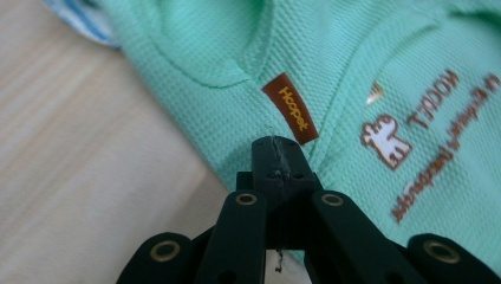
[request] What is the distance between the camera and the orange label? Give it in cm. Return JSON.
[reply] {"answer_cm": 10.2}
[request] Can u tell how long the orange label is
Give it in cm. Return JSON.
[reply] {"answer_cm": 2.8}
